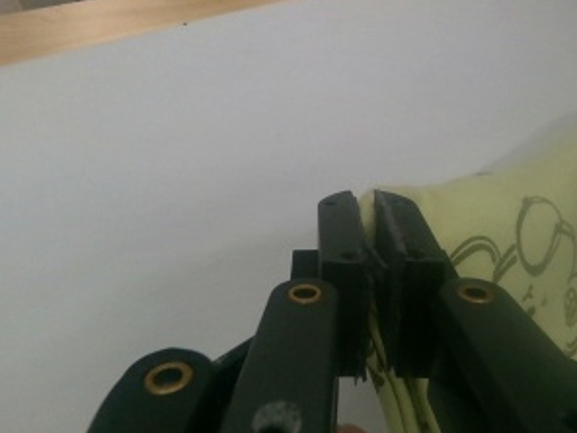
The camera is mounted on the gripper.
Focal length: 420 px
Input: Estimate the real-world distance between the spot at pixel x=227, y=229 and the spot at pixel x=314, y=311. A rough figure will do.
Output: 5 in.
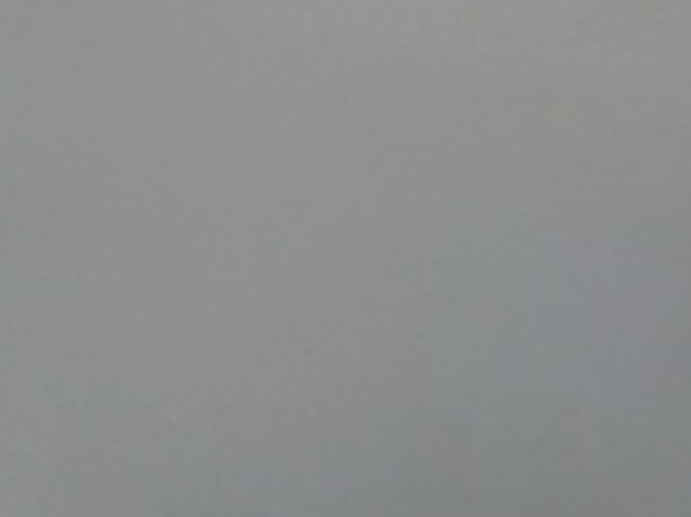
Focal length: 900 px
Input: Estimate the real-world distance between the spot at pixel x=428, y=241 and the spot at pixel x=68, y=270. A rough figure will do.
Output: 4 in.
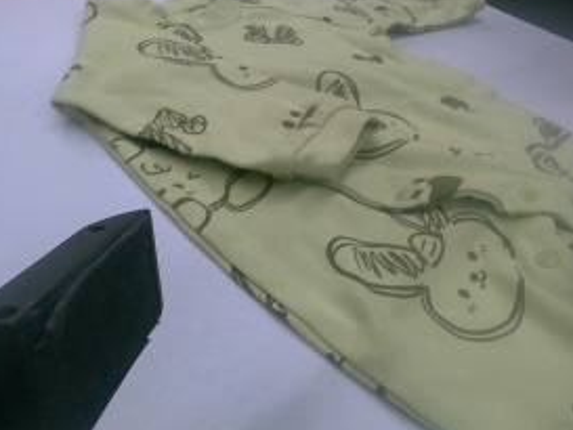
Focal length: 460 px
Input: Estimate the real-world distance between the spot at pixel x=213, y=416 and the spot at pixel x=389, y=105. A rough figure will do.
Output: 9 in.
